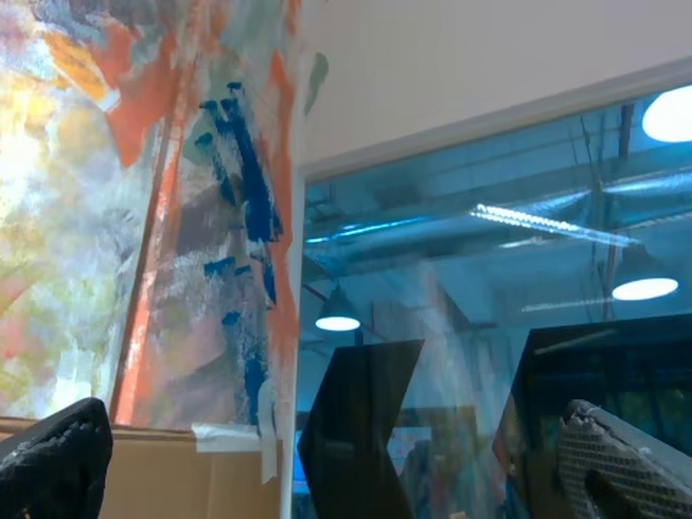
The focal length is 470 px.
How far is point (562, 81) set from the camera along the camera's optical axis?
1.075 metres

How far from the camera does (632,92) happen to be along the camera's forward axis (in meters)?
1.061

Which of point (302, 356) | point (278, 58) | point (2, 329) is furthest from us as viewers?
point (278, 58)

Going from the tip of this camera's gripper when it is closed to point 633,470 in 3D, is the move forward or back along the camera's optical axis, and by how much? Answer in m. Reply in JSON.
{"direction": "back", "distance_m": 0.022}

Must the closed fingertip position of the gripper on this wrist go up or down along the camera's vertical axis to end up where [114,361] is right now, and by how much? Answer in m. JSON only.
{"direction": "down", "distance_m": 0.105}

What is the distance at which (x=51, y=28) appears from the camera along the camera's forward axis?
2.002 feet

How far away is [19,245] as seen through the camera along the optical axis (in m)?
0.532

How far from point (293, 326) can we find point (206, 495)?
1.325 feet

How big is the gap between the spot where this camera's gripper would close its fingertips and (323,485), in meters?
0.959

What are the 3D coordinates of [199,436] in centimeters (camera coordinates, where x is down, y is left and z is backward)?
(28.7, 23.8, -74.9)

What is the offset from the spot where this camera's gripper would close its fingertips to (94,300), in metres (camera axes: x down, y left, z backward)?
(0.021, 0.333, -0.517)

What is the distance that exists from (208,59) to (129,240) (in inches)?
17.53

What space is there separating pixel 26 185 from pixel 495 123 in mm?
971

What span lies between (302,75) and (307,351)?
0.772 m

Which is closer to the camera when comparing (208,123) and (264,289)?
(208,123)

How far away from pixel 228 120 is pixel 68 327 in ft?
1.781

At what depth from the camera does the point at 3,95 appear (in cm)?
54.0

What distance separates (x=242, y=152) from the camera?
98.7 cm

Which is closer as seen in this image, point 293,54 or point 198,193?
point 198,193

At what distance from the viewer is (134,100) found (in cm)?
72.8

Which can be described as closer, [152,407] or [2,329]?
[2,329]

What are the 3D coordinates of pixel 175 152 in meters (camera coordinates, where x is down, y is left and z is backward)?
(-0.185, 0.294, -0.793)

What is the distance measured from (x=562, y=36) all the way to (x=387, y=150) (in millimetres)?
479

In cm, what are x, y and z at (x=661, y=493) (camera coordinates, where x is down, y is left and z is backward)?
(3.3, -4.5, -6.7)

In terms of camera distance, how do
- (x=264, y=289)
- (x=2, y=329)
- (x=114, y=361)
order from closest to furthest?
(x=2, y=329), (x=114, y=361), (x=264, y=289)

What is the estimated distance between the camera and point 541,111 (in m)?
1.103

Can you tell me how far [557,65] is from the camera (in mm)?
1091
